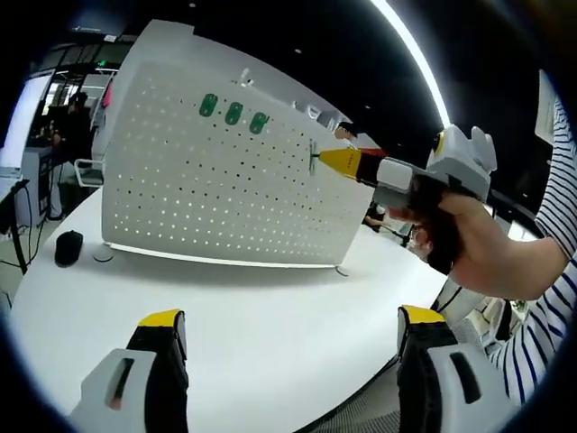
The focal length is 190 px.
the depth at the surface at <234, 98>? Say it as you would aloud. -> Twenty-nine centimetres.
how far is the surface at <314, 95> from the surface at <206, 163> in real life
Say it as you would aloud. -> Three hundred thirty-three centimetres.
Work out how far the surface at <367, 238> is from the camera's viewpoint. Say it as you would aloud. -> One hundred forty-one centimetres.
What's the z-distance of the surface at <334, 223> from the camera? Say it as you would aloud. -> Fifty-six centimetres.
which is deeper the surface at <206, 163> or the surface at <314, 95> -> The surface at <314, 95>.
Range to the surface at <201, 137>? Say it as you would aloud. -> Twenty-nine centimetres.
